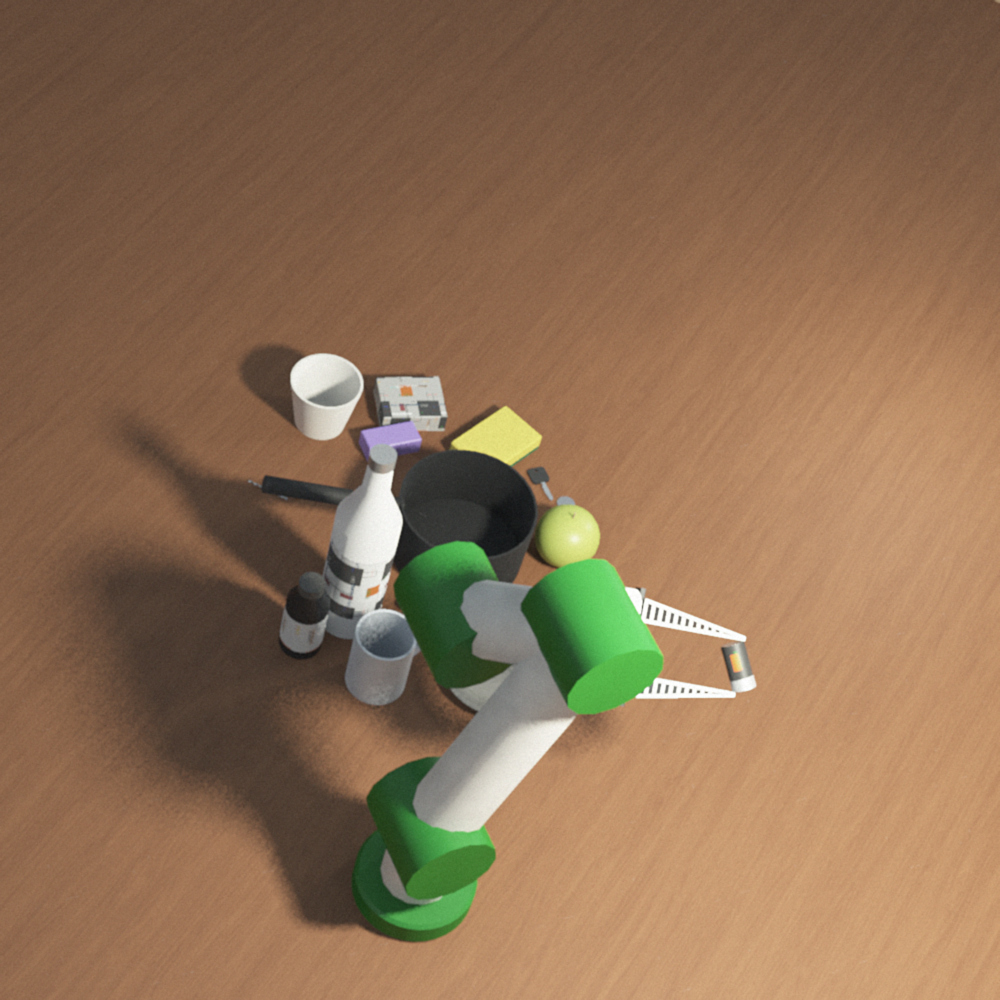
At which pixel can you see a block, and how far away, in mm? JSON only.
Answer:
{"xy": [392, 436], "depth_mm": 2881}

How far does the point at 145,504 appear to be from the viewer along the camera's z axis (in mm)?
2774

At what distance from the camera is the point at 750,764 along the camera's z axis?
2.70 meters

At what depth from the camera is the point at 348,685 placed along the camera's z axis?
104.57 inches

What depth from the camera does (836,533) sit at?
2.95m

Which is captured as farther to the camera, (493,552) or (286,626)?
(493,552)

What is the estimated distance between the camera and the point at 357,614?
8.750 ft

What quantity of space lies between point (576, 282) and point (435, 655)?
984mm

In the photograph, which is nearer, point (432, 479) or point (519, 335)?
point (432, 479)

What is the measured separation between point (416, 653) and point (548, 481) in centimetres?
35.1

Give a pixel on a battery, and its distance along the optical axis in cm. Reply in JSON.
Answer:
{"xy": [738, 666], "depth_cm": 240.0}

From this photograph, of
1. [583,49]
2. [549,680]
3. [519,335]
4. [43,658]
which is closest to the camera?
[549,680]

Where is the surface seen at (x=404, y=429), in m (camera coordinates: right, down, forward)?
(-0.122, -0.090, 2.892)

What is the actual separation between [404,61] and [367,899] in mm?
1423

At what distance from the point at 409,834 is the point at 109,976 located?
35.0 centimetres

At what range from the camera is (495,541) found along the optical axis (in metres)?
2.83

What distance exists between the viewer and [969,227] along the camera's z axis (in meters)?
3.38

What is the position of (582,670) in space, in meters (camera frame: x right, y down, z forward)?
(0.078, 0.162, 2.158)

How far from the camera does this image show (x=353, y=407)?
2860 mm
